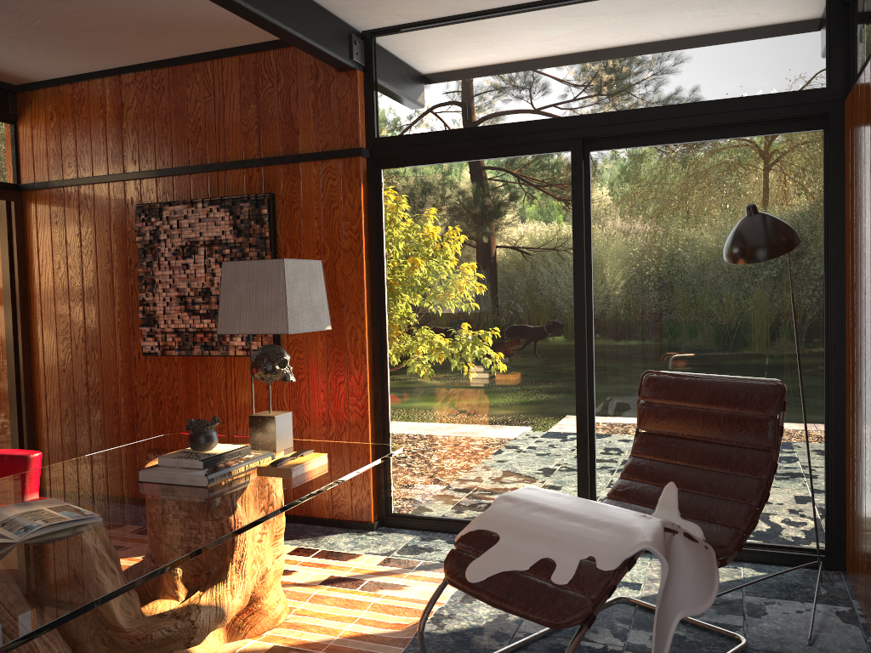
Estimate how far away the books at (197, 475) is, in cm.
258.7
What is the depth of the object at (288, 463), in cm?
259.0
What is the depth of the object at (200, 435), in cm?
260.6
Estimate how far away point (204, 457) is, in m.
2.581
